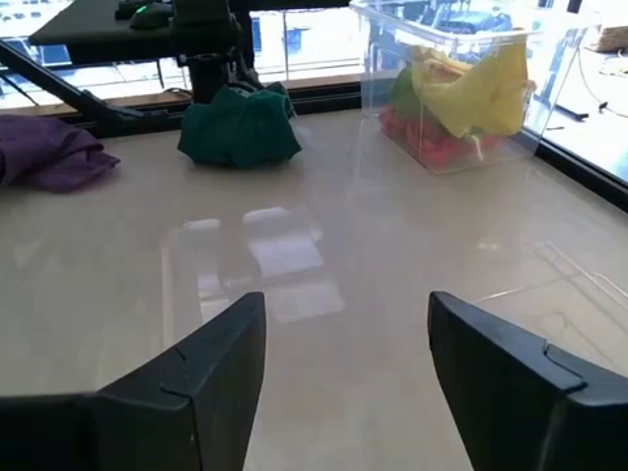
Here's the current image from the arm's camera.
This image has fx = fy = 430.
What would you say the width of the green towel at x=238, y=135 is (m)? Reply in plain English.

The physical width of the green towel at x=238, y=135 comes out to 0.086 m.

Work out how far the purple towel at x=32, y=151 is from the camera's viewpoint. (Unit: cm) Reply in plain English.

From the lens, the purple towel at x=32, y=151 is about 44.7 cm away.

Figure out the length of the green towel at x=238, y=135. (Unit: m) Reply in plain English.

Measured along its longest side, the green towel at x=238, y=135 is about 0.120 m.

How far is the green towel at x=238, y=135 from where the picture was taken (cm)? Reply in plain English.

Seen from the camera, the green towel at x=238, y=135 lies at a depth of 47.4 cm.

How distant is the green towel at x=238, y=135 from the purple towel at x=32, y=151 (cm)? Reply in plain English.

The distance from the purple towel at x=32, y=151 to the green towel at x=238, y=135 is 21.7 cm.

